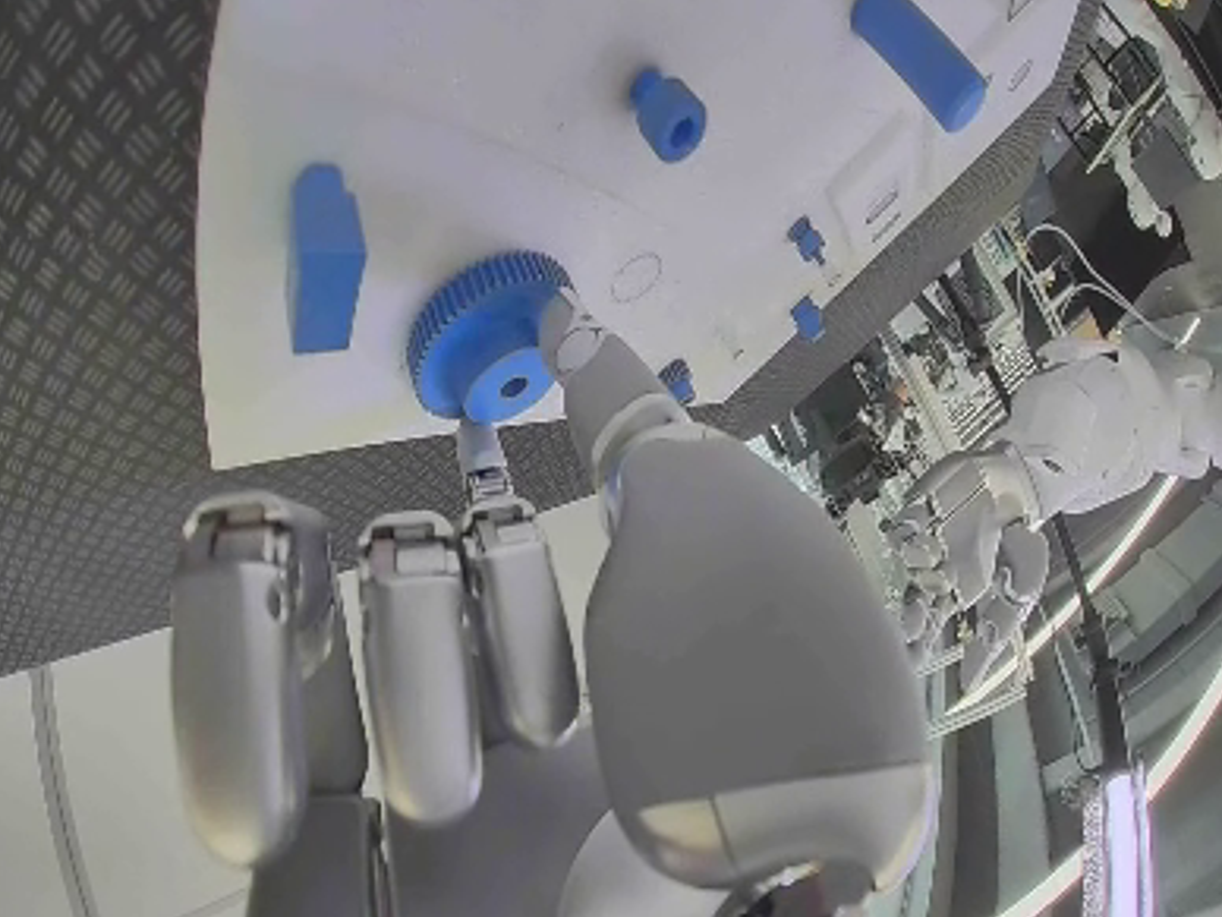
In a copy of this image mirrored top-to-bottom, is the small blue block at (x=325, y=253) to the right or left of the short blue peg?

left

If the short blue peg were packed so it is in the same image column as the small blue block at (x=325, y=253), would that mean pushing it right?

no

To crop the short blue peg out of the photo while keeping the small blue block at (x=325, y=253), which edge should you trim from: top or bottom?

top

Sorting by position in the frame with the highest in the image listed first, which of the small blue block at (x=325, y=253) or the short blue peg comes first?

the short blue peg

